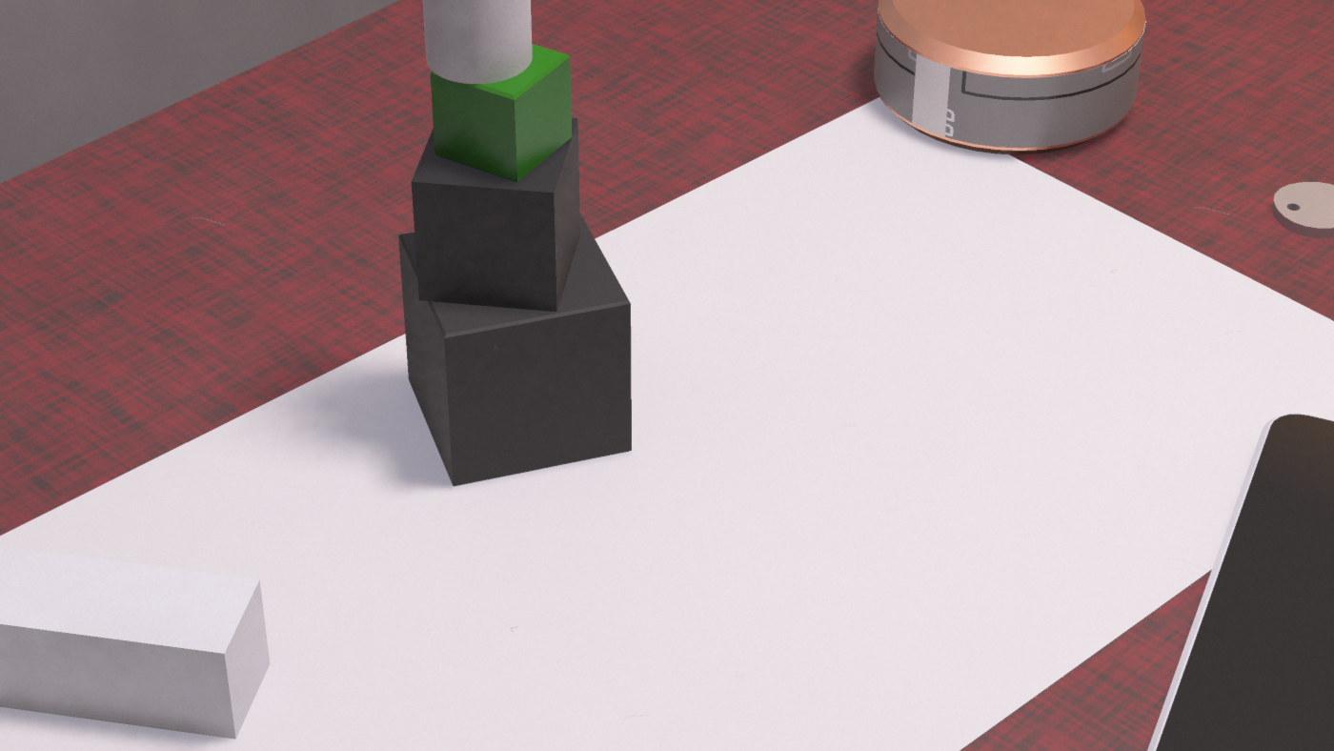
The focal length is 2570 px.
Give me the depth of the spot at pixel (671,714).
60.6 centimeters
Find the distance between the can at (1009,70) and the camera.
78.7 centimeters
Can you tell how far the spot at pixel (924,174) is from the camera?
79.8 centimeters
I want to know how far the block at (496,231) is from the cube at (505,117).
3.1 centimeters
